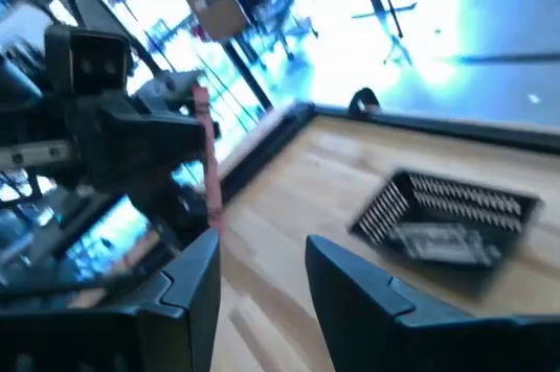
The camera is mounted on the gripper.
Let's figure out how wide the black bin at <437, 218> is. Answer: It measures about 3.7 inches.
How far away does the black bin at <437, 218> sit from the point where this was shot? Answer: It's about 16.2 inches away.
